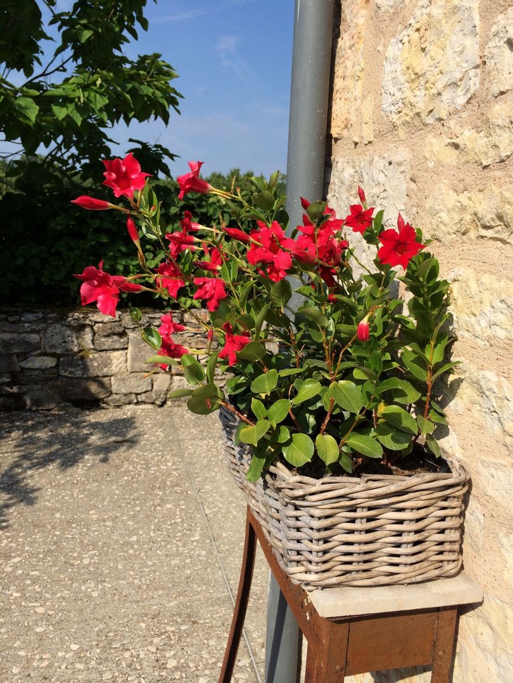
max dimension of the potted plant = 25.0 inches
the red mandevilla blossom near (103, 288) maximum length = 3.3 inches
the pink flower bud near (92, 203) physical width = 0.7 inches
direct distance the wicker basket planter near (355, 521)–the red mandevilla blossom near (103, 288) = 16.8 inches
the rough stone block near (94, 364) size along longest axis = 11.0 inches
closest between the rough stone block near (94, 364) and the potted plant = the potted plant
